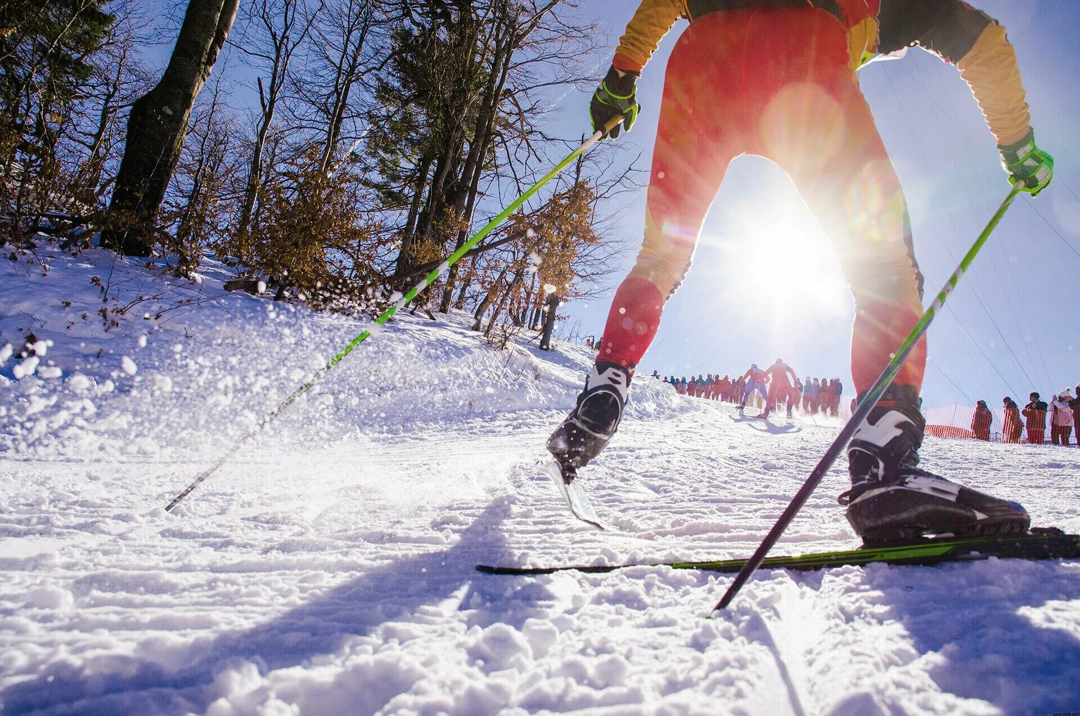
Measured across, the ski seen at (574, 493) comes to 40 mm.
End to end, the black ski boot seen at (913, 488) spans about 278 mm.
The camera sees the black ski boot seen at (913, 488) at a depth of 784 mm.
